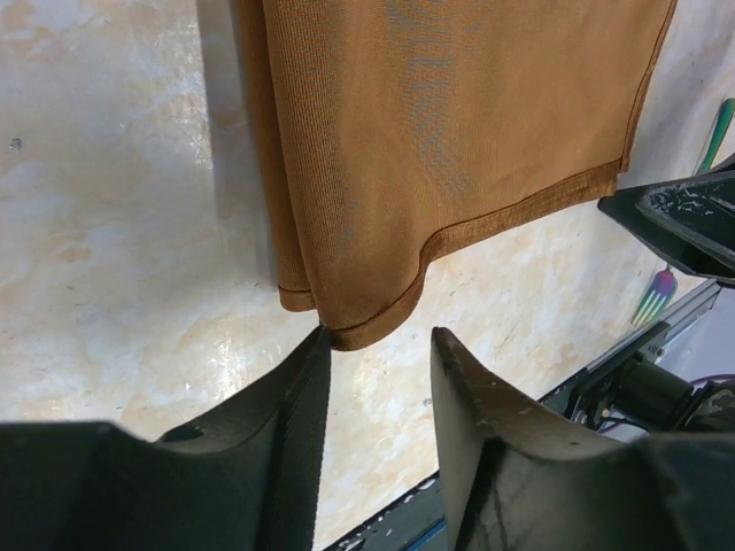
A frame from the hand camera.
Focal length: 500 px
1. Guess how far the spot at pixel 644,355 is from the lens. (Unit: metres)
0.527 m
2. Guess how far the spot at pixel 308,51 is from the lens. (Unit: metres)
0.128 m
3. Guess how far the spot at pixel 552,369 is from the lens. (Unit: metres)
0.397 m
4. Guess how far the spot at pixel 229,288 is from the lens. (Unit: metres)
0.162 m
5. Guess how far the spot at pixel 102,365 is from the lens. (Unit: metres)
0.146 m
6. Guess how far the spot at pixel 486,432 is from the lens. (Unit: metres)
0.074 m
